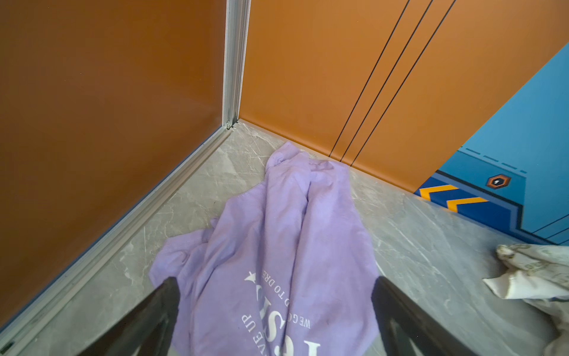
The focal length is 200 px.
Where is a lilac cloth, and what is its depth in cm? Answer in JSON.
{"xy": [277, 273], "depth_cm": 30.9}
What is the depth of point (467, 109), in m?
0.445
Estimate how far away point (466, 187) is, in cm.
54.9
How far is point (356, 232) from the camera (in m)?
0.418
